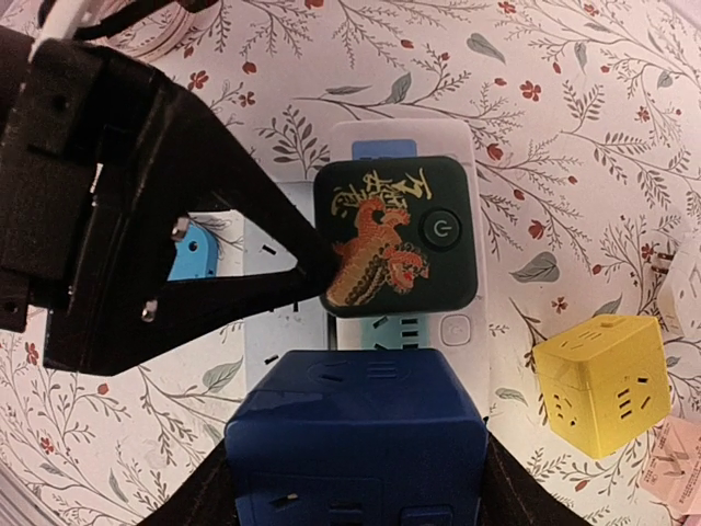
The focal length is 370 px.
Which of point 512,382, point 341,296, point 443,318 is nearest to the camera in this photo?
point 341,296

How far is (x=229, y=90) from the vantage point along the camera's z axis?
0.229 metres

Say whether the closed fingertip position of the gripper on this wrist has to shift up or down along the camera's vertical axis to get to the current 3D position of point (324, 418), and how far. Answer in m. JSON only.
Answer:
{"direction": "up", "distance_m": 0.019}

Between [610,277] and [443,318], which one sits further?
[610,277]

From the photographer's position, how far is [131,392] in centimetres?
21.1

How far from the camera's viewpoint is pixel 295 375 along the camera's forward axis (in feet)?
0.326

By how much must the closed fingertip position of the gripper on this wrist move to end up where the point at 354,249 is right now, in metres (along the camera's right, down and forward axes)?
(-0.001, -0.056, 0.033)

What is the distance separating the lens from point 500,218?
0.215 m

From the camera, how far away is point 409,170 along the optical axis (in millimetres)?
128

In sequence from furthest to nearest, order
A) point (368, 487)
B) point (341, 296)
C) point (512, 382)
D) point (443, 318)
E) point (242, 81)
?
point (242, 81), point (512, 382), point (443, 318), point (341, 296), point (368, 487)

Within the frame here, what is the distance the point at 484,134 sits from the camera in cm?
22.1

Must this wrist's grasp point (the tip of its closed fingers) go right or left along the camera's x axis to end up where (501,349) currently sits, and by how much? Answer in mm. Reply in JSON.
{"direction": "right", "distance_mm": 88}

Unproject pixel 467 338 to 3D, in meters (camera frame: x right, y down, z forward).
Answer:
(0.058, 0.039, 0.180)

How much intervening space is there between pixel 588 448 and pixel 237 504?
0.172m

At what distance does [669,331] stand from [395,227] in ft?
0.789

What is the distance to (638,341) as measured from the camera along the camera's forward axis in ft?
0.487

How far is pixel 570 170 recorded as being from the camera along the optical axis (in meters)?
0.217

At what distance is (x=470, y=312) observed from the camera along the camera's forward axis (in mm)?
181

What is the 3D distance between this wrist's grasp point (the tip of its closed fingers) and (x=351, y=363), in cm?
2.8

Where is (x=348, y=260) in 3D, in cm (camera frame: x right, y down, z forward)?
(-0.1, 0.0, 12.6)

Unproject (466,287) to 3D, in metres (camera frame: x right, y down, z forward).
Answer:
(0.039, 0.009, 0.124)

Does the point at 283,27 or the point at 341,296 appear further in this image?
the point at 283,27

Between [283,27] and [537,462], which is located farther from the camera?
[283,27]

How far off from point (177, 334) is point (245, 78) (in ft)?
0.670

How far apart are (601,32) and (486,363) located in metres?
0.290

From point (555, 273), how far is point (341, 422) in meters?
0.192

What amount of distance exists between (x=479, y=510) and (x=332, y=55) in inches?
10.16
